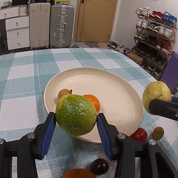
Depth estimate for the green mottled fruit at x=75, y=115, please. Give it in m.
0.103 m
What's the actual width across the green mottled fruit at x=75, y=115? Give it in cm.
4.5 cm
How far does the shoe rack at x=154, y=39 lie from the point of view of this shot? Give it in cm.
134.9 cm
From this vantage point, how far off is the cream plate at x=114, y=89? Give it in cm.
25.1 cm
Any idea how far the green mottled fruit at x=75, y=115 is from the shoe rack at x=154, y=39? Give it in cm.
202.6 cm
